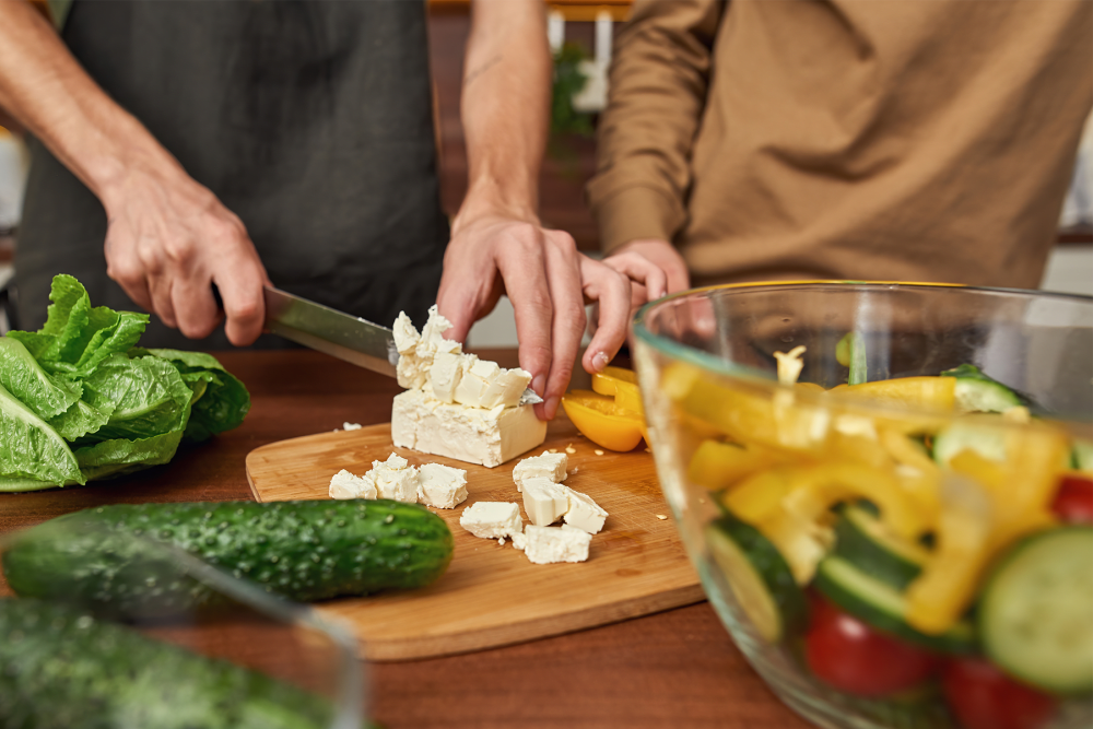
Give me the depth of the block of feta cheese at pixel (463,428).
A: 253.5 centimeters
B: 545.1 centimeters
C: 54.8 centimeters
D: 117.9 centimeters
C
Report the depth value at the knife at pixel (338,334).
A: 39.3 centimeters
B: 62.3 centimeters
B
Which object has the greater depth, the cherry tomato at pixel (861,655) or the shirt cuff at pixel (637,216)?
A: the shirt cuff
B: the cherry tomato
A
Determine whether the spot at pixel (706,112) is located at a distance greater than 60 centimeters from the camera.
A: Yes
B: No
A
How far from the camera would you say the spot at pixel (412,275) is?
A: 430.4 centimeters
B: 90.8 centimeters
C: 197.6 centimeters
B
Work out how far the spot at pixel (790,457) is from the camera's viewpoint.
A: 13.9 centimeters
B: 6.9 centimeters
C: 28.0 centimeters
D: 3.5 centimeters
C
Give me the depth of the spot at pixel (338,169).
A: 86.5 centimeters
B: 173.1 centimeters
A
